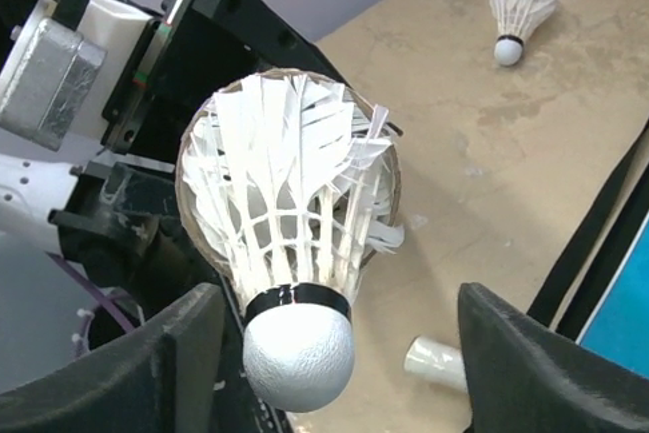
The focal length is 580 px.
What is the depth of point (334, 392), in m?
0.131
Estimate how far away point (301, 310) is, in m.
0.131
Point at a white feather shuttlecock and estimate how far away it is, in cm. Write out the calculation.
Position in the image: (290, 183)
Edge pixels: (272, 71), (320, 406)
Span in the image = √((320 − 272)² + (406 − 71)²) = 338 px
True span ≈ 8.9 cm
Depth = focal length × true span ÷ span in the image = 580 × 8.9 ÷ 338 = 15.3 cm
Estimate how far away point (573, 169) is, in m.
0.492
